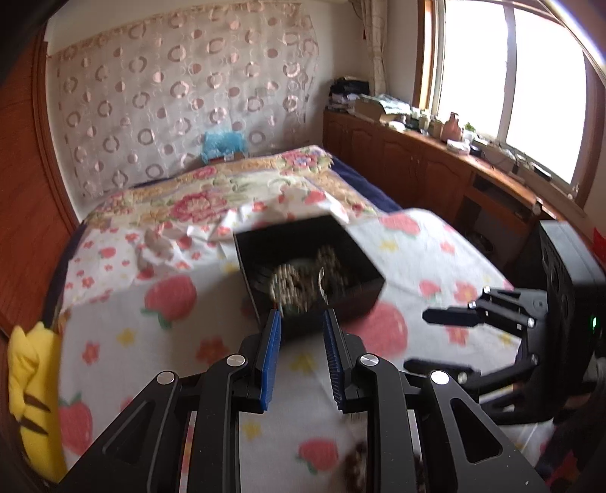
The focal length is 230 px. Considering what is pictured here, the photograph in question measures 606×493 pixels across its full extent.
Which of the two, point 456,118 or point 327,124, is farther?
point 327,124

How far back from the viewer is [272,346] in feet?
0.296

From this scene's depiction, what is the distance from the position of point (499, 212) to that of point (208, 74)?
217.1 centimetres

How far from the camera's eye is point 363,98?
1.440 meters

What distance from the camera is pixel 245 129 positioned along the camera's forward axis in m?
1.748

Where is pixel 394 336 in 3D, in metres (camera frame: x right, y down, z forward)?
(0.100, 0.086, 0.231)

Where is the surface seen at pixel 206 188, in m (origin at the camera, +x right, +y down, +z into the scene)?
(-0.483, -0.349, 1.066)

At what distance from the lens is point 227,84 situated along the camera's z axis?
142.2cm

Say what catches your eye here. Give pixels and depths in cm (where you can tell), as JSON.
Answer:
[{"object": "black open box", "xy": [364, 296], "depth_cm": 21.6}, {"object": "floral quilt", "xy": [227, 190], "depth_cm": 105.5}, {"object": "yellow plush toy", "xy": [30, 379]}]

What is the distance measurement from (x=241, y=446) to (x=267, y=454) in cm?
2.4

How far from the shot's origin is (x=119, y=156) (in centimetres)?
131.9

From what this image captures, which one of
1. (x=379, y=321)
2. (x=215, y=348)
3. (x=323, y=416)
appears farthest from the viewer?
(x=379, y=321)

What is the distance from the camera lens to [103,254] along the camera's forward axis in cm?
62.9

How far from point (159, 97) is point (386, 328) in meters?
2.018

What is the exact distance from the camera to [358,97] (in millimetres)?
1495

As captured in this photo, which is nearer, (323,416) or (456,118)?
(323,416)

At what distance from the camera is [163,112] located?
1.310 metres

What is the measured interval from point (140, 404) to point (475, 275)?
0.412 metres
